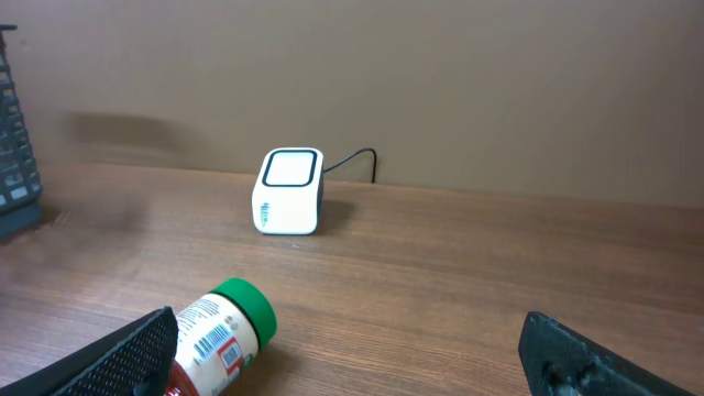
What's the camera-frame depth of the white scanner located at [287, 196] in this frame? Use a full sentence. Looking through the camera, the white scanner located at [287, 196] is about 0.476 meters away.
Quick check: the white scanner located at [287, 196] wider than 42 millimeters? yep
